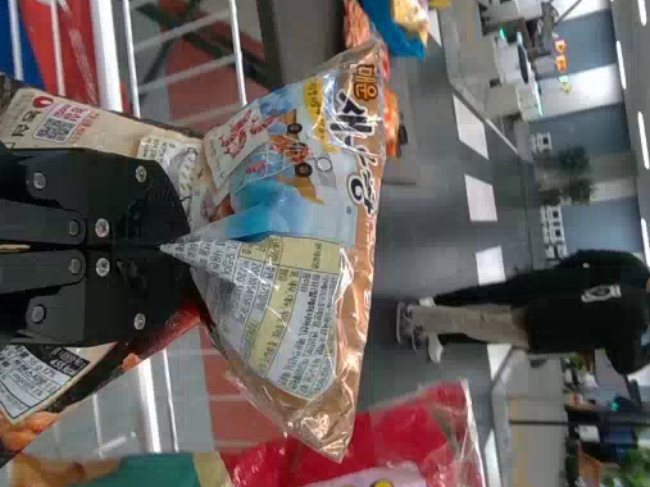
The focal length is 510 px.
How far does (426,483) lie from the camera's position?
0.220 meters

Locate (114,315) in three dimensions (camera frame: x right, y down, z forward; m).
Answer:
(-0.060, 0.021, 0.147)

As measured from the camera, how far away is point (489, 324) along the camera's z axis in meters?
2.860

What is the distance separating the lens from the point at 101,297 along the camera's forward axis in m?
0.142

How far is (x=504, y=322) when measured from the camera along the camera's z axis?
281.4cm

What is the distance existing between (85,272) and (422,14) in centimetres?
132.3

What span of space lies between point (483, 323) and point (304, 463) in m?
2.826

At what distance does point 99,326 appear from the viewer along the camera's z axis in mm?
143

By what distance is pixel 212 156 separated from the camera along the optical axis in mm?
217

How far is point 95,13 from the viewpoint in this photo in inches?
12.78

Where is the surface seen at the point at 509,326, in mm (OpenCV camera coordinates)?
(1046, 470, 2797)

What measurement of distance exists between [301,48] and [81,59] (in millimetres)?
684

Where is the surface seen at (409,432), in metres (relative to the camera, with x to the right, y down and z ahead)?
(0.038, 0.086, 0.227)

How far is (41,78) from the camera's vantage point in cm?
31.3

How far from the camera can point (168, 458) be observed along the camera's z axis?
0.251 m
